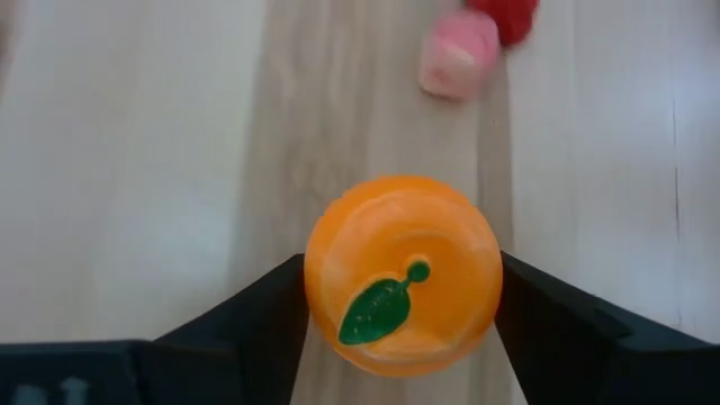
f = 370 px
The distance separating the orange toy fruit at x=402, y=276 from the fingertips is 1.1 in.
